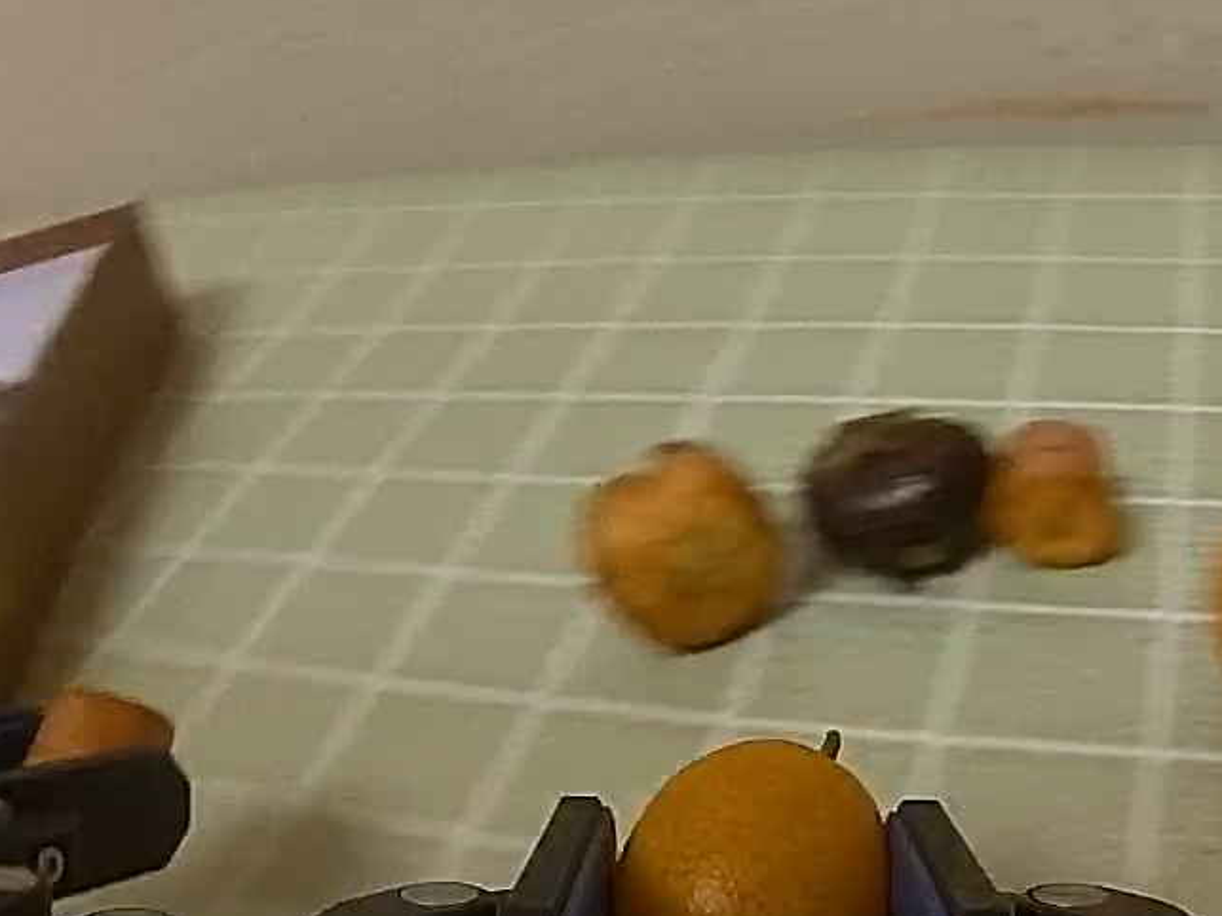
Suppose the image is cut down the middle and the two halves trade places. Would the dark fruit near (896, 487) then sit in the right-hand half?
no
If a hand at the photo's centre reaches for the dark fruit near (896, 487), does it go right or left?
right
